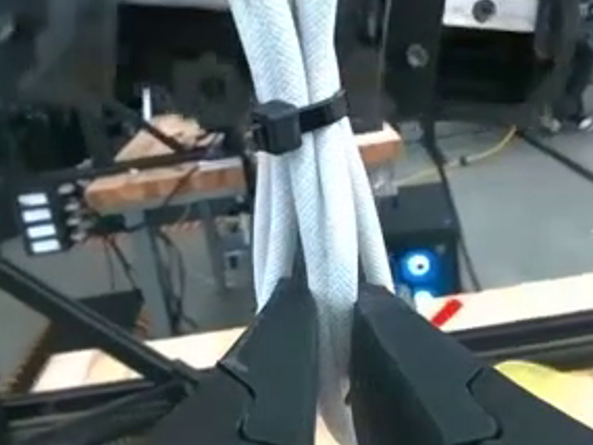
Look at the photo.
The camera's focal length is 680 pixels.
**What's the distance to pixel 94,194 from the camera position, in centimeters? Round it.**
168 centimeters.

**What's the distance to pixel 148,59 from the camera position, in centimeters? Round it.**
17 centimeters.

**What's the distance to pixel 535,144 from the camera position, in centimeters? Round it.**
412 centimeters.

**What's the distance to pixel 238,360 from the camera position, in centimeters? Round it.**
8 centimeters.

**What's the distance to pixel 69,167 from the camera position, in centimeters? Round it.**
182 centimeters.

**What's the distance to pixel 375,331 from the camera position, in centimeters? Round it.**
9 centimeters.

